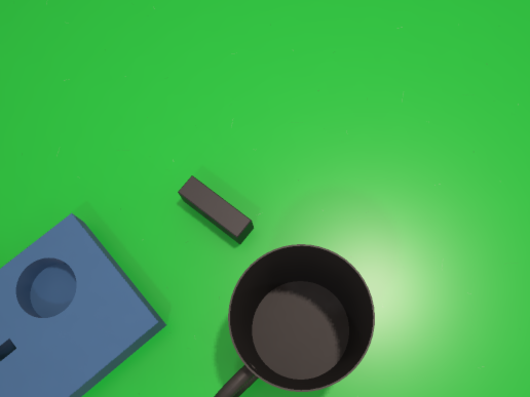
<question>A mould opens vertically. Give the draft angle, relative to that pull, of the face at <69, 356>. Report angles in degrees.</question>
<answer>roughly 90°</answer>
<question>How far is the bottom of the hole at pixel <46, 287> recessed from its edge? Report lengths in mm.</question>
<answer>roughly 27 millimetres</answer>
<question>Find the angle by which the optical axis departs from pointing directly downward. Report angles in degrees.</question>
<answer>roughly 17°</answer>
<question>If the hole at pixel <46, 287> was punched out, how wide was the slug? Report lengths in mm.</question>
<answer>roughly 49 millimetres</answer>
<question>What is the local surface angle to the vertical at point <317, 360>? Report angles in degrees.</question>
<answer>roughly 90°</answer>
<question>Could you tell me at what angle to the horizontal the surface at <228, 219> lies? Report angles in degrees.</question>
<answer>roughly 0°</answer>
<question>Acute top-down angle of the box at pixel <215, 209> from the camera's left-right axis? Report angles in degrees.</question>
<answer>roughly 38°</answer>
